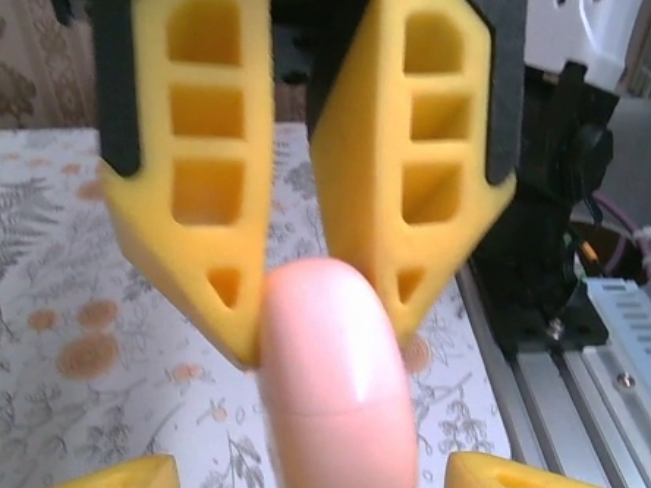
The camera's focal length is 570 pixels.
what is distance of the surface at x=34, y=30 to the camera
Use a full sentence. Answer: The camera is separated from the surface at x=34, y=30 by 63.6 cm.
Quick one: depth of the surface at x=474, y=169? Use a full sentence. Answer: Along the camera's viewing axis, the surface at x=474, y=169 is 9.8 cm out.
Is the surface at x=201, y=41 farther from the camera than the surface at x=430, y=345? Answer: no
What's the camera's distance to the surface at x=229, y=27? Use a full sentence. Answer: The surface at x=229, y=27 appears at a camera distance of 8.7 cm.
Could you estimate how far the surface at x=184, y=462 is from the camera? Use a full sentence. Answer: In camera coordinates, the surface at x=184, y=462 has a depth of 30.2 cm.
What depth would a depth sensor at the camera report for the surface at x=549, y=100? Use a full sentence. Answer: From the look of it, the surface at x=549, y=100 is 34.6 cm from the camera.
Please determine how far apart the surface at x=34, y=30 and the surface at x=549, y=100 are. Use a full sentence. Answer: Going straight from the surface at x=34, y=30 to the surface at x=549, y=100 covers 56.6 cm.
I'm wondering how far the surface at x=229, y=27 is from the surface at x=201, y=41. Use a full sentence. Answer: From the surface at x=201, y=41 to the surface at x=229, y=27 it is 0.6 cm.
